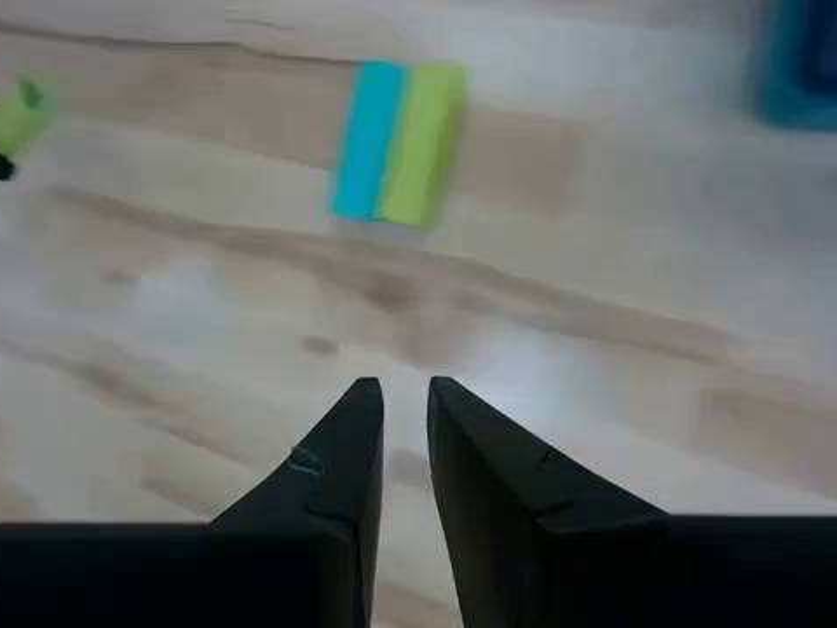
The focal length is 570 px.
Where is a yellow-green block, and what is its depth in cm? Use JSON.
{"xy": [431, 103], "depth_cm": 26.5}
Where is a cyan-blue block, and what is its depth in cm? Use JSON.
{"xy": [382, 77], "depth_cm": 27.2}
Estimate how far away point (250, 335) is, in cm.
32.8
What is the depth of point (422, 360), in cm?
29.2
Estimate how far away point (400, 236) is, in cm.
29.1
